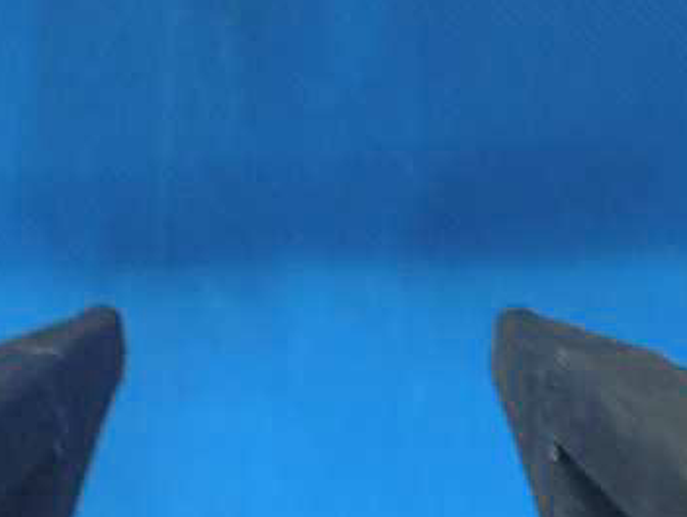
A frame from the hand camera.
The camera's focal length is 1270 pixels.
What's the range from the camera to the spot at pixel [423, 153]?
205 mm
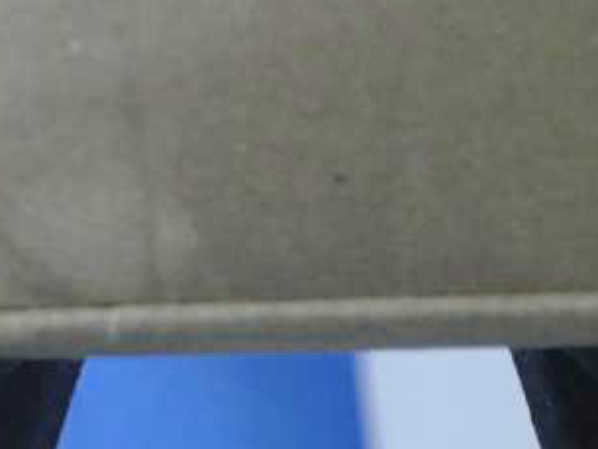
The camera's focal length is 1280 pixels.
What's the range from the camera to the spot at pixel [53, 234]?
92 mm
